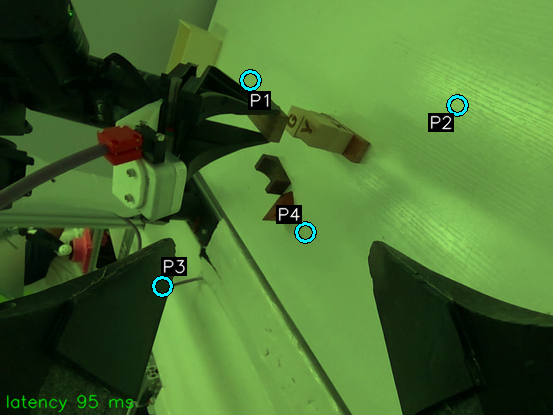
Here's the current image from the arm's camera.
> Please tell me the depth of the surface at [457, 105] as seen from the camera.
335mm
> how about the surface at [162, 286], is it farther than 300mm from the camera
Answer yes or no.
No
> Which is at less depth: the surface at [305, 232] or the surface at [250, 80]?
The surface at [305, 232]
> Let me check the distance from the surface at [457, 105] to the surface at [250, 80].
402mm
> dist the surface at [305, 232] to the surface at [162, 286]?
366mm
